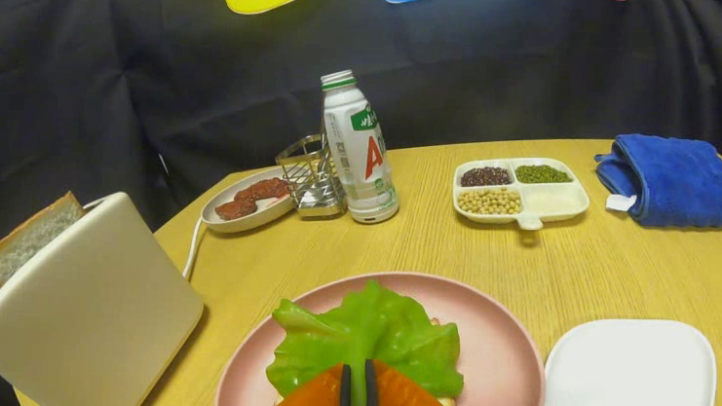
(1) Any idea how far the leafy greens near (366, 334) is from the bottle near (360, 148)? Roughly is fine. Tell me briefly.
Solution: Around 25 centimeters.
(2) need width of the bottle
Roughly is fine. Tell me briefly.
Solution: Something like 6 centimeters.
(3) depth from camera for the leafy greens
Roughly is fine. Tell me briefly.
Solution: About 16 centimeters.
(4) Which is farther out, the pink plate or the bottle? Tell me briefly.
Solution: It's the bottle.
